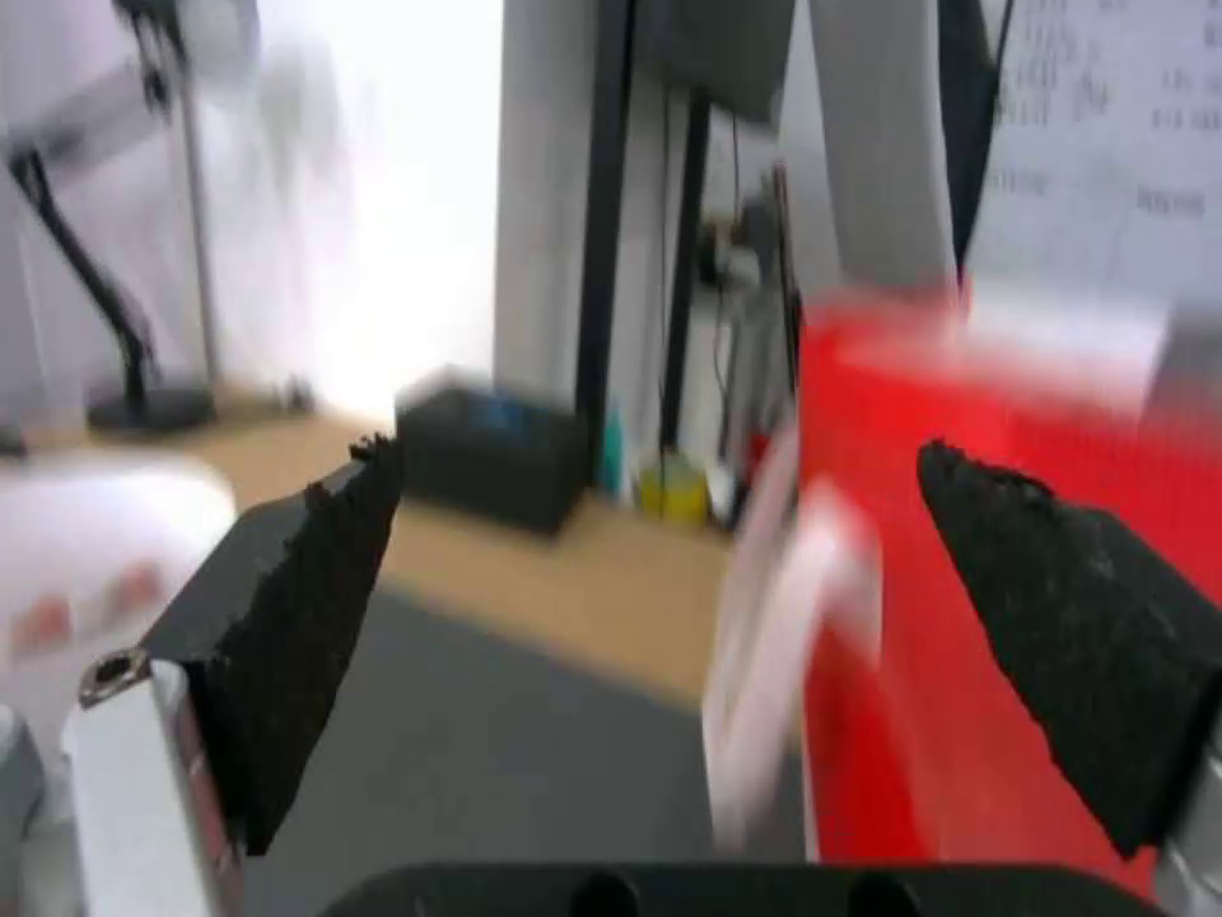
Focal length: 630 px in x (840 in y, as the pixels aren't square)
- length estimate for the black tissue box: 21.7 cm
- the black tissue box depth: 68.7 cm
